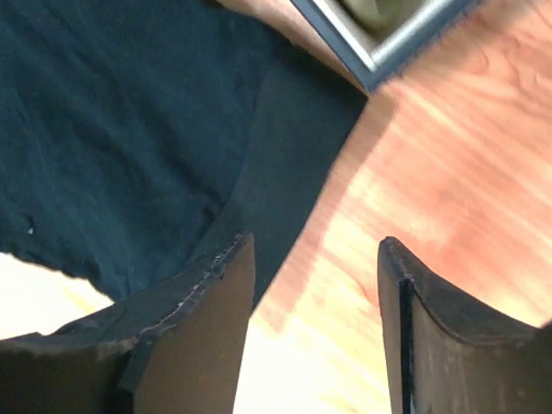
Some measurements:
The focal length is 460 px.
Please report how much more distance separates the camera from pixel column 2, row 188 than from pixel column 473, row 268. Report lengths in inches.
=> Pixel column 2, row 188 is more remote from the camera than pixel column 473, row 268 by 3.0 in.
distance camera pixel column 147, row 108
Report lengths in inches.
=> As far as I can tell, pixel column 147, row 108 is 8.8 in from the camera.
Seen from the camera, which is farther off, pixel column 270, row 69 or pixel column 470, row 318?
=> Of the pair pixel column 270, row 69 and pixel column 470, row 318, the one farther out is pixel column 270, row 69.
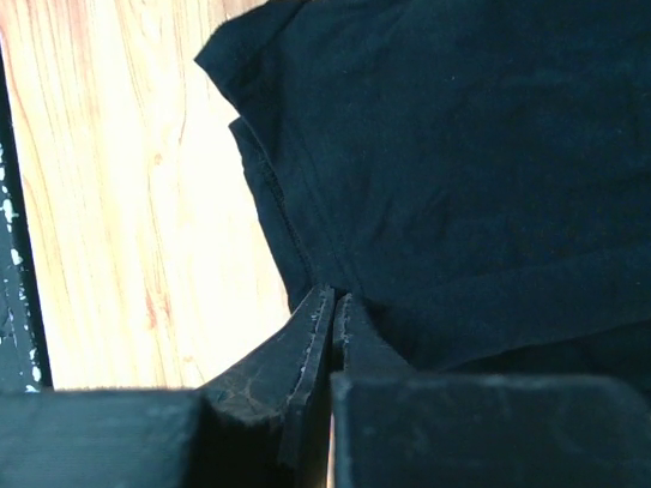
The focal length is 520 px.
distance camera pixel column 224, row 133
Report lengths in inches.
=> As far as I can tell, pixel column 224, row 133 is 9.1 in from the camera.
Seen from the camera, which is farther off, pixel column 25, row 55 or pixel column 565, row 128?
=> Of the pair pixel column 25, row 55 and pixel column 565, row 128, the one farther out is pixel column 25, row 55.
